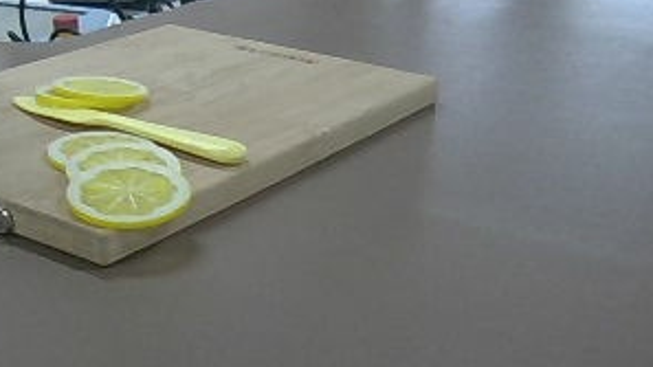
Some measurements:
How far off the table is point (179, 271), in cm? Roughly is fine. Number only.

0

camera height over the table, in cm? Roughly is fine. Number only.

21

